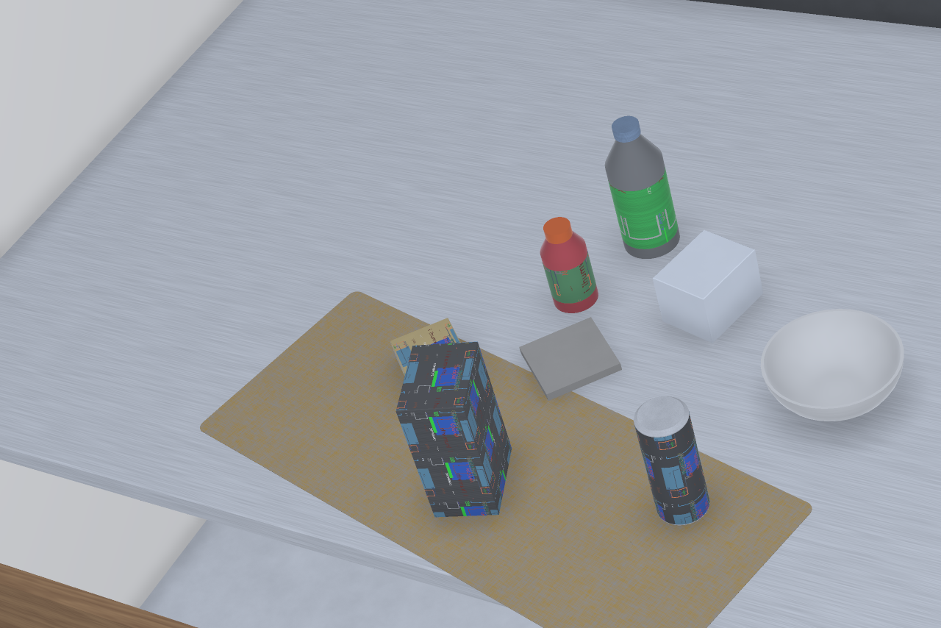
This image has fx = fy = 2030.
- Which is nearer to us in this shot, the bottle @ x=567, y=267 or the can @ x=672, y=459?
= can
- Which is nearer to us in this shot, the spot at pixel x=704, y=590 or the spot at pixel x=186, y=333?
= spot at pixel x=704, y=590
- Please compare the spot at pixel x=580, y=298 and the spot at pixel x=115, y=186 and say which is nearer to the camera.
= spot at pixel x=580, y=298
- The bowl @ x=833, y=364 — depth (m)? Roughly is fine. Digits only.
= 2.1
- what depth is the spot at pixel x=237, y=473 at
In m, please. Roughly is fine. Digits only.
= 2.2
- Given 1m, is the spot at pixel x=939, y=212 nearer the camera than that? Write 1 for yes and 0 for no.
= 0
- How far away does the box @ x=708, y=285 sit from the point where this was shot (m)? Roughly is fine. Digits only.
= 2.1
